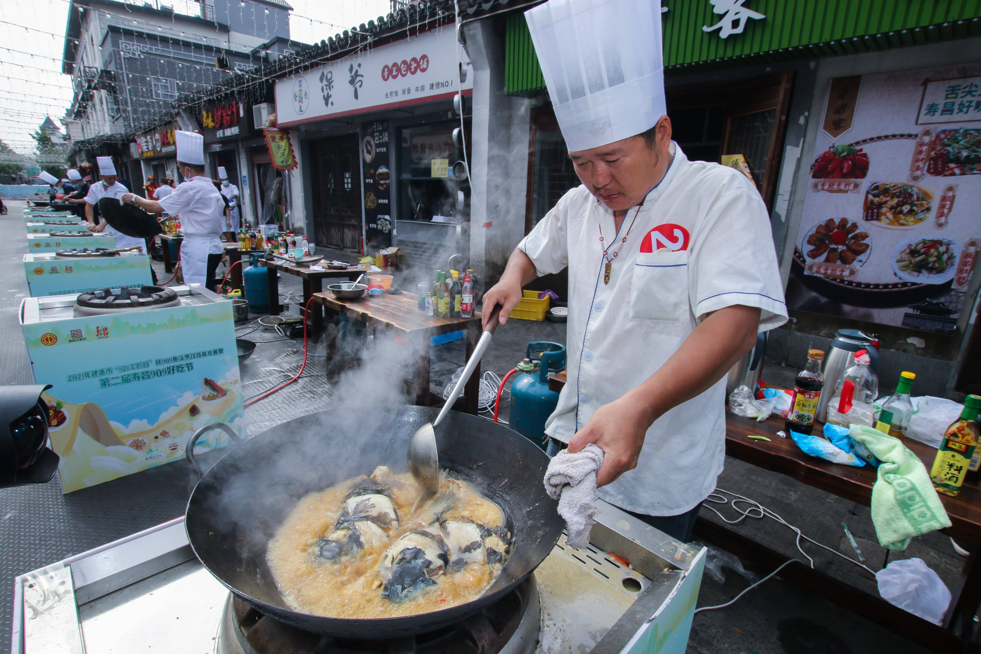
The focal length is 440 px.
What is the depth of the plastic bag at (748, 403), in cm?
266.6
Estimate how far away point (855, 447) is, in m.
2.246
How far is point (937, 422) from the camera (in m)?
2.312
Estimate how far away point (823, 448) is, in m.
2.162
